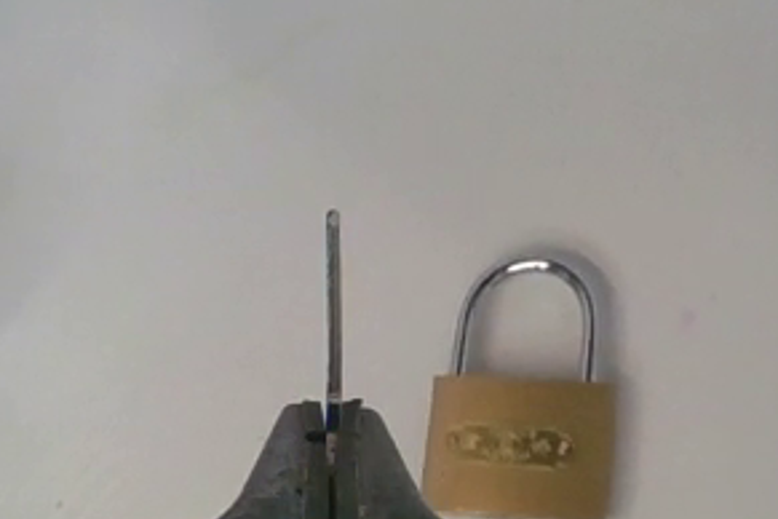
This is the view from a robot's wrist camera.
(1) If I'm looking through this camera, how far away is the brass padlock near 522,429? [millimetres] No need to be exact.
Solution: Roughly 409 millimetres from the viewpoint.
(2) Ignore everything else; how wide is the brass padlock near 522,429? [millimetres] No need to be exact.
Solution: 64 millimetres wide.
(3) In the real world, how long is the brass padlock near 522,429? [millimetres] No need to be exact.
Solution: About 100 millimetres.
